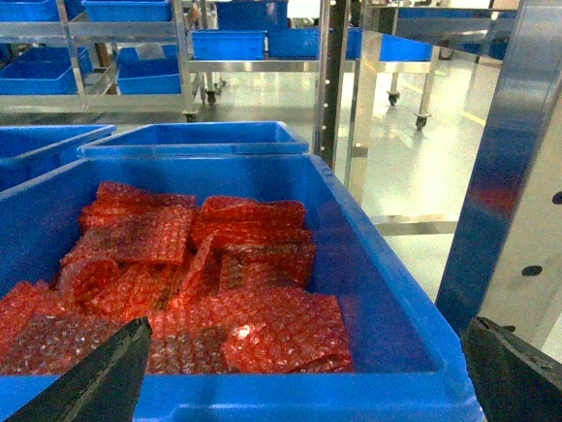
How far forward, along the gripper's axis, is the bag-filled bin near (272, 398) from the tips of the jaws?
0.015 m
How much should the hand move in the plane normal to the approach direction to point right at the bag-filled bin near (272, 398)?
left by 0.008 m, then down by 0.047 m
